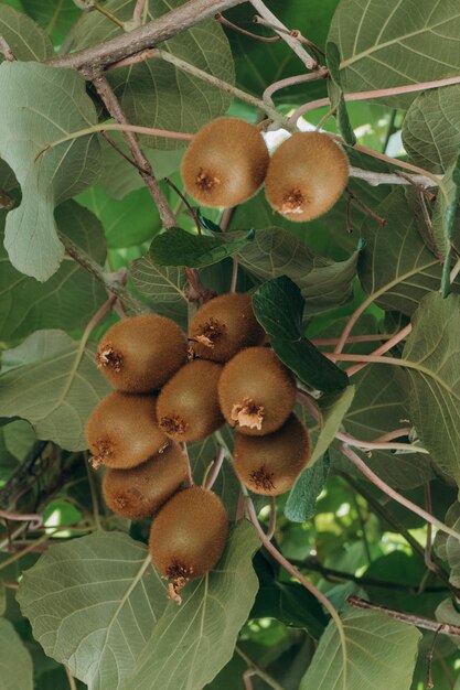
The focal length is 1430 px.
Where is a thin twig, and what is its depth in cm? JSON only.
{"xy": [136, 151], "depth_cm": 91.5}
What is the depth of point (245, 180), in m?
0.805
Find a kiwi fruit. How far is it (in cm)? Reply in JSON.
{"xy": [188, 536], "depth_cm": 85.0}
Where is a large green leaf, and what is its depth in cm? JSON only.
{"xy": [397, 259], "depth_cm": 93.4}
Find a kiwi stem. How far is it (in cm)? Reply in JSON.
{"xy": [301, 580], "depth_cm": 92.7}
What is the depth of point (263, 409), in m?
0.797
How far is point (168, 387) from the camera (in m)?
0.837
